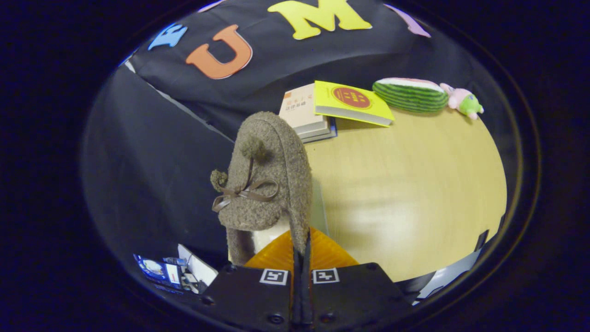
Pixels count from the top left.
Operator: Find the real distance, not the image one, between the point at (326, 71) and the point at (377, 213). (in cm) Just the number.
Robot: 66.5
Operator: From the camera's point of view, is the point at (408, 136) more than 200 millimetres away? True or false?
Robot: true
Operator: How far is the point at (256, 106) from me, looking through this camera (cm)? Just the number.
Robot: 73.8
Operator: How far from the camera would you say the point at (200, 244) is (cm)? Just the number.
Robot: 80.6
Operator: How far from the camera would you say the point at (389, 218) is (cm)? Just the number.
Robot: 32.0
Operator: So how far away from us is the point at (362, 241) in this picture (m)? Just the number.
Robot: 0.326
